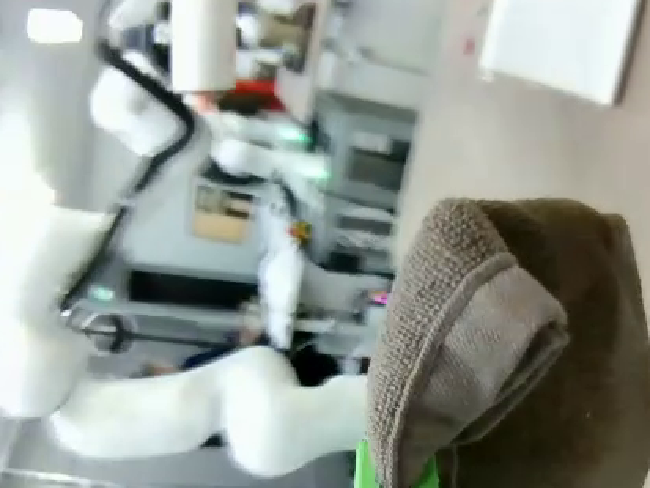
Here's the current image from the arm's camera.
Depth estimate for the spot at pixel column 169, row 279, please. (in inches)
213 inches
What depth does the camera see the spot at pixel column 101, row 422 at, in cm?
70 centimetres
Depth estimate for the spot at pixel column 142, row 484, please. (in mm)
3327 millimetres
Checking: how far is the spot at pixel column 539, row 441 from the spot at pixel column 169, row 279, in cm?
549 centimetres
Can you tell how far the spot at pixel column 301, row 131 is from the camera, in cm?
255 centimetres
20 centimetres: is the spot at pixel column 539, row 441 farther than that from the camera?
No
